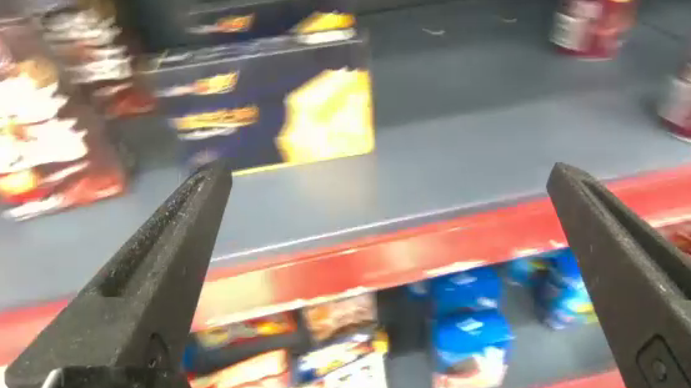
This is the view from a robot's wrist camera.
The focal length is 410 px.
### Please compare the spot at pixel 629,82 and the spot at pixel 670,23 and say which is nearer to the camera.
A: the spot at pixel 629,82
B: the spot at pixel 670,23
A: the spot at pixel 629,82

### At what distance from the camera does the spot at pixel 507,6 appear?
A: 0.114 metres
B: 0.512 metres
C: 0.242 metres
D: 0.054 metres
B: 0.512 metres

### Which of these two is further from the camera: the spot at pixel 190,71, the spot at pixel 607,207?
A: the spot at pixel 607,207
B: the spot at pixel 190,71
B: the spot at pixel 190,71

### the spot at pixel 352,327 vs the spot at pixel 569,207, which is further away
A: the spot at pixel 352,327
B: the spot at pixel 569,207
A: the spot at pixel 352,327

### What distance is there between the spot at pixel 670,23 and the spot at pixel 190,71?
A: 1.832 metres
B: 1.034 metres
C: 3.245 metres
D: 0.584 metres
D: 0.584 metres

